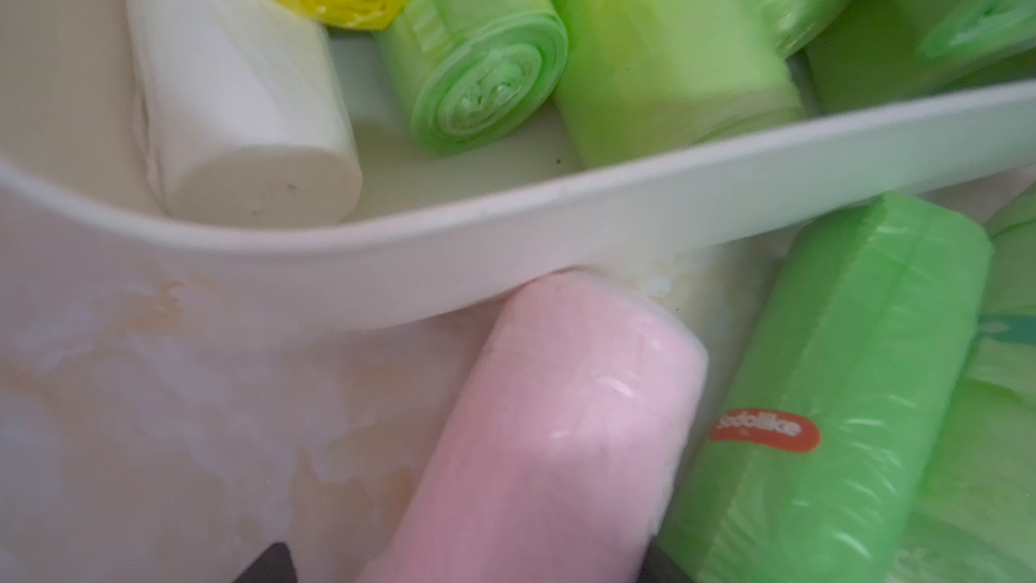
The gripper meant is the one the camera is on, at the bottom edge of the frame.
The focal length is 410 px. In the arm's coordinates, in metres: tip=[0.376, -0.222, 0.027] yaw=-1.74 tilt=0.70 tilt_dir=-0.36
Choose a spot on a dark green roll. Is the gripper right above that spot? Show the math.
Dark green roll: at (829, 475)
Going straight down, the gripper lands at: (461, 565)
Offset right in the picture ≈ 0.078 m
Offset up in the picture ≈ 0.019 m
Picture right, in the arm's axes = (cos(yaw), sin(yaw)) = (cos(-1.74), sin(-1.74)) = (-0.168, -0.986)
Picture up, in the arm's axes = (-sin(yaw), cos(yaw)) = (0.986, -0.168)
Move = offset right × picture right + offset up × picture up = 0.078 × (-0.168, -0.986) + 0.019 × (0.986, -0.168) = (0.006, -0.080) m
New position = tip + move = (0.376, -0.222) + (0.006, -0.080) = (0.382, -0.302) m
Distance to move = √(0.006² + (-0.080)²) = 0.080 m
Lined up (within 0.02 m)? 0.080 ≥ 0.02, so no
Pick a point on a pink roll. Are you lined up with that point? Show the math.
Pink roll: at (522, 475)
Going straight down, the gripper lands at: (461, 565)
Offset right in the picture ≈ 0.007 m
Offset up in the picture ≈ 0.022 m
Picture right, in the arm's axes = (cos(yaw), sin(yaw)) = (cos(-1.74), sin(-1.74)) = (-0.168, -0.986)
Picture up, in the arm's axes = (-sin(yaw), cos(yaw)) = (0.986, -0.168)
Move = offset right × picture right + offset up × picture up = 0.007 × (-0.168, -0.986) + 0.022 × (0.986, -0.168) = (0.021, -0.011) m
New position = tip + move = (0.376, -0.222) + (0.021, -0.011) = (0.397, -0.233) m
Distance to move = √(0.021² + (-0.011)²) = 0.024 m
Lined up (within 0.02 m)? 0.024 ≥ 0.02, so no
